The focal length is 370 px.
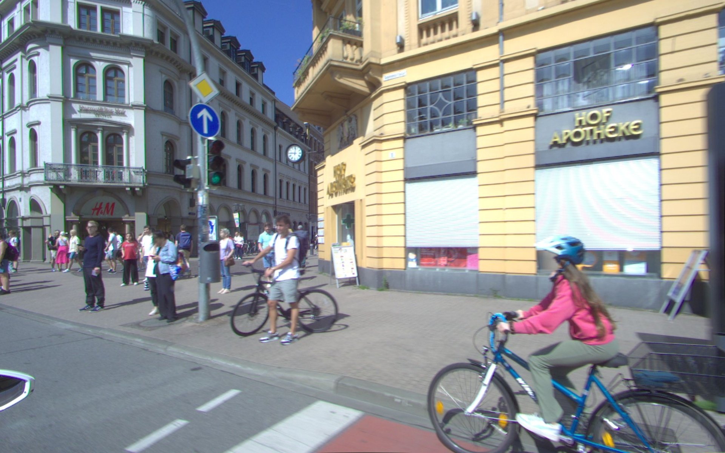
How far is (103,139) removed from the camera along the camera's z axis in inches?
878

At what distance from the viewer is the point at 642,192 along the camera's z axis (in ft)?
22.7

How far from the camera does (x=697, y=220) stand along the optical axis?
6.43m

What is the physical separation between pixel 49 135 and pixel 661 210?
2844cm

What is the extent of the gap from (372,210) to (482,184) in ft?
9.53

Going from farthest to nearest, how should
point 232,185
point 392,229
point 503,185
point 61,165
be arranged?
point 232,185 → point 61,165 → point 392,229 → point 503,185

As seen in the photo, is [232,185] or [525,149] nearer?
[525,149]

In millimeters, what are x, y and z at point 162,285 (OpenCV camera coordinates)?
(-3716, 930, 6871)

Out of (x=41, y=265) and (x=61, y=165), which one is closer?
(x=41, y=265)

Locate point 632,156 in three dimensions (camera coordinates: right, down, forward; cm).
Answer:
(505, -139, 694)

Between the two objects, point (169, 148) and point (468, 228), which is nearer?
point (468, 228)

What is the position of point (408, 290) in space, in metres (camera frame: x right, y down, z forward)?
(1.15, 1.38, 9.29)

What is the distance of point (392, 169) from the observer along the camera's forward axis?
31.4ft

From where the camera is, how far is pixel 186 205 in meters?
26.4

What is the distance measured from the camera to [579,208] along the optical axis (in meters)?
7.45

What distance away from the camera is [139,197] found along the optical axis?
74.7 feet

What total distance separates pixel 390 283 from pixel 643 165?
5779 mm

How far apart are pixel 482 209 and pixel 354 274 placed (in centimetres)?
394

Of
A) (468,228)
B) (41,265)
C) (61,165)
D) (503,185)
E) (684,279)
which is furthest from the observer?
(61,165)

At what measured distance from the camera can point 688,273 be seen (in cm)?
636

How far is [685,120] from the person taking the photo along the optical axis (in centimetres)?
654

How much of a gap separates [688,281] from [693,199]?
1.39m

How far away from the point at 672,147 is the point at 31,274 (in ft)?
67.7
